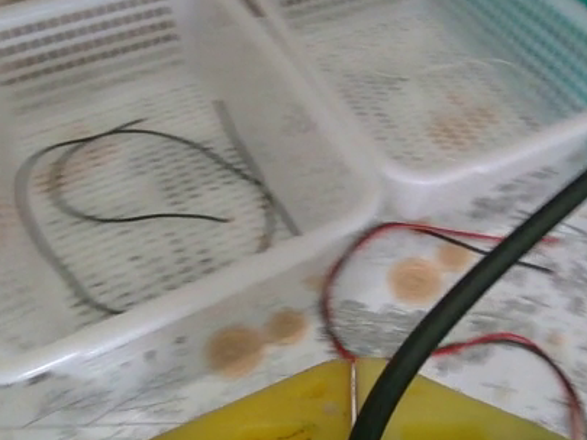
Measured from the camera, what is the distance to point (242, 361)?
408 mm

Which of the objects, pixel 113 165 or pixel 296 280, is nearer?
pixel 296 280

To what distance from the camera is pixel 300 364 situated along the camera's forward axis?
40.5 centimetres

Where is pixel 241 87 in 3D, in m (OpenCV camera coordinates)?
(-0.047, -0.121, 0.512)

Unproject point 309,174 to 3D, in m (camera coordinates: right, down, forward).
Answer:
(0.013, -0.036, 0.439)

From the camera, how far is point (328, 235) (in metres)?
0.34

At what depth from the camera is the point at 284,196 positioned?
18.85 inches

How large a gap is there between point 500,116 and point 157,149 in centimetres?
33.2

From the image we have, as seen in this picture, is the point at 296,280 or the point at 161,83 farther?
the point at 161,83

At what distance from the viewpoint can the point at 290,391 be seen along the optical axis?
8.2 cm

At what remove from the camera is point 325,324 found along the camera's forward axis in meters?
0.42

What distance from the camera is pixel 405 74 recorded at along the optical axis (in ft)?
1.92

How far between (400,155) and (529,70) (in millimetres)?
165

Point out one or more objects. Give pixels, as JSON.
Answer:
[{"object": "black cable", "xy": [499, 261]}]

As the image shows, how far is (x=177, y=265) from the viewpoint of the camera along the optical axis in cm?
45.2

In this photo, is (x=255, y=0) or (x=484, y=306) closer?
(x=484, y=306)

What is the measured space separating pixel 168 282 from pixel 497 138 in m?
0.32

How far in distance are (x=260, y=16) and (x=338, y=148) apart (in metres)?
0.18
